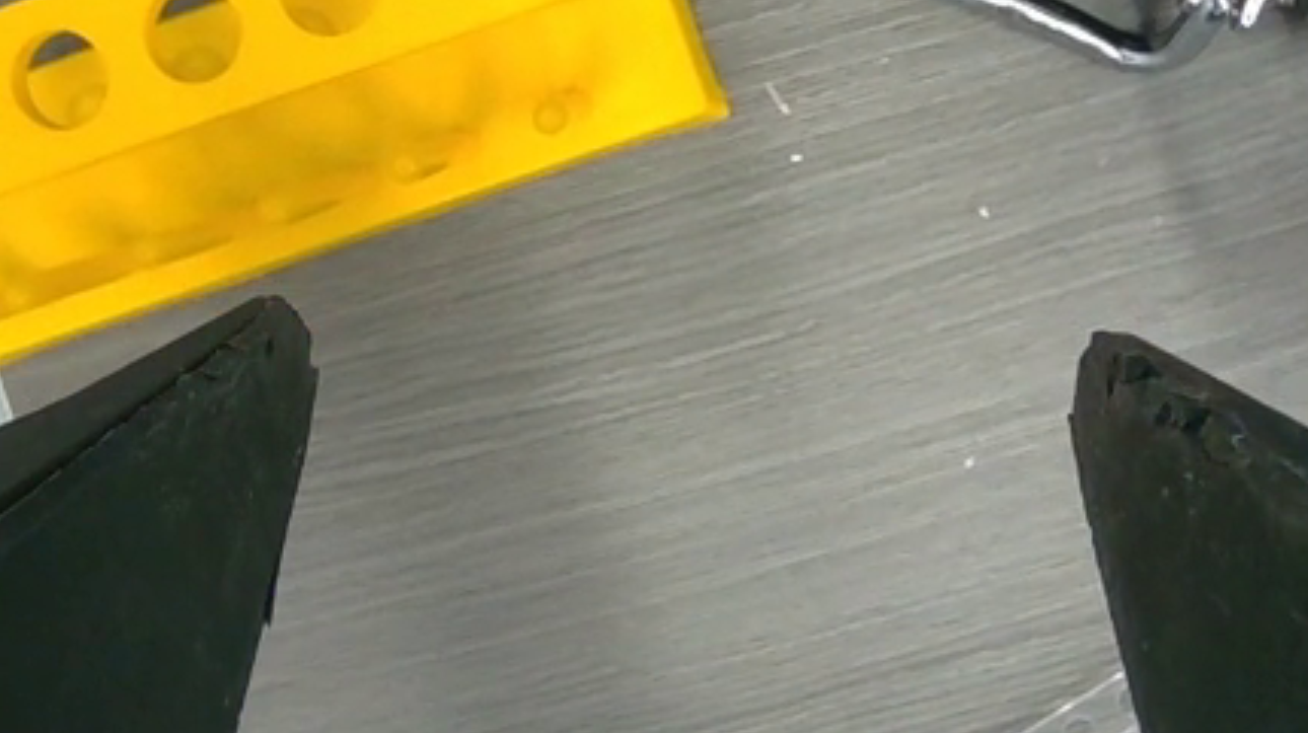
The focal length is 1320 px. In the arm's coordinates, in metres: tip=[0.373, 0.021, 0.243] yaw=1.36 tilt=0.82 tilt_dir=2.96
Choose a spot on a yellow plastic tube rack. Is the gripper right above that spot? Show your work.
Yellow plastic tube rack: pixel (415, 38)
Where the gripper would land: (730, 207)
Gap right in the image ≈ -0.067 m
Gap up in the image ≈ 0.044 m
Image right, in the arm's axes = (cos(yaw), sin(yaw)) = (cos(1.36), sin(1.36)) = (0.209, 0.978)
Image up, in the arm's axes = (-sin(yaw), cos(yaw)) = (-0.978, 0.209)
Move = gap right * image right + gap up * image up = -0.067 * (0.209, 0.978) + 0.044 * (-0.978, 0.209) = (-0.057, -0.056) m
Target = tip + move = (0.373, 0.021) + (-0.057, -0.056) = (0.316, -0.035) m
Length of the move = sqrt((-0.057)^2 + (-0.056)^2) = 0.080 m
Lined up (within 0.02 m)? 0.080 >= 0.02, so no
